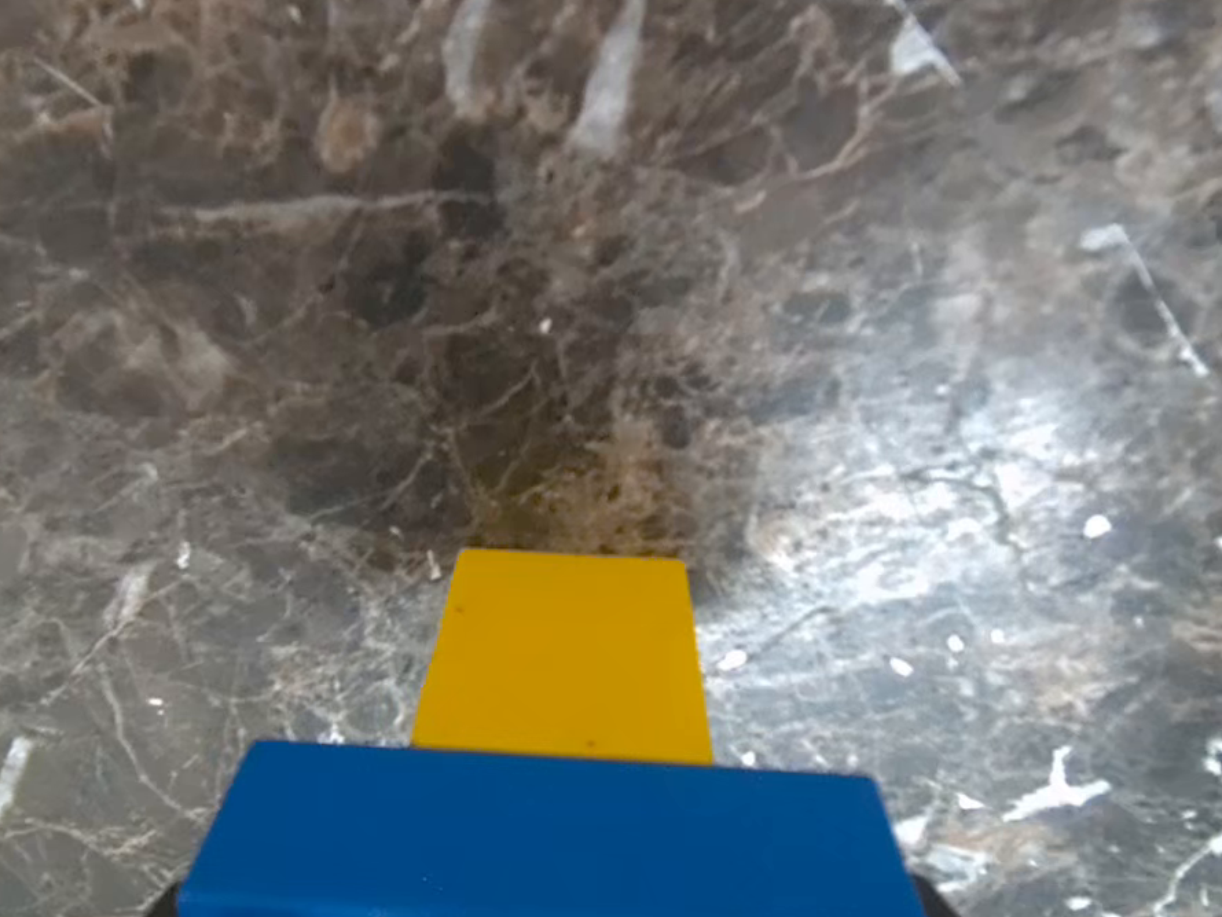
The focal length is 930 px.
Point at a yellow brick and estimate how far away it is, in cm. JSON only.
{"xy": [562, 656], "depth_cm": 10.9}
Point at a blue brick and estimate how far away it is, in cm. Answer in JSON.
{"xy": [556, 872], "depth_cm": 8.0}
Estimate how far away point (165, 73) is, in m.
0.111
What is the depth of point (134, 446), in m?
0.129
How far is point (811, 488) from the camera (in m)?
0.124
